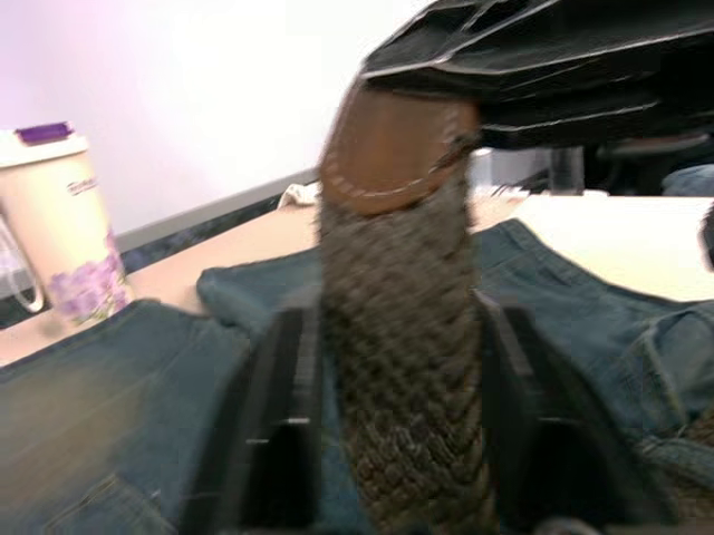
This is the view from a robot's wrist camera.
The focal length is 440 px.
depth diff the spot at pixel (98, 372) - the spot at pixel (366, 339): 0.241 m
range to the spot at pixel (478, 429): 0.078 m
lens-to-spot at pixel (513, 356) distance: 0.070 m
the spot at pixel (474, 519) camera distance: 0.079 m
the spot at pixel (98, 372) to the spot at pixel (478, 429) straight line: 0.330 m
the spot at pixel (428, 142) distance from the spot at pixel (392, 517): 0.073 m
direct distance the spot at pixel (474, 519)–the spot at pixel (366, 339): 0.038 m
lens-to-spot at pixel (428, 142) distance: 0.078 m
